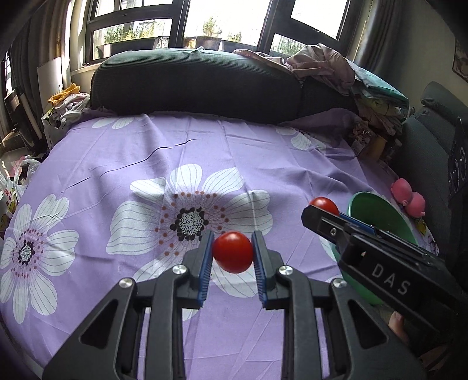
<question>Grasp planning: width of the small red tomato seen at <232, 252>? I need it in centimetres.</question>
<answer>2.4 centimetres</answer>
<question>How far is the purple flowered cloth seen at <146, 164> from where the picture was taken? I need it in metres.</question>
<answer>0.305 metres</answer>
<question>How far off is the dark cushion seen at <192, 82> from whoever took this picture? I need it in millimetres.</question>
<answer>453 millimetres</answer>
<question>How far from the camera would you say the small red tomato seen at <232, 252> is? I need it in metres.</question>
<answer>0.101 metres</answer>
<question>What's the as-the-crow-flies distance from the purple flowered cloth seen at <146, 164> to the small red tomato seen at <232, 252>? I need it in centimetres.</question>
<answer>27.5 centimetres</answer>
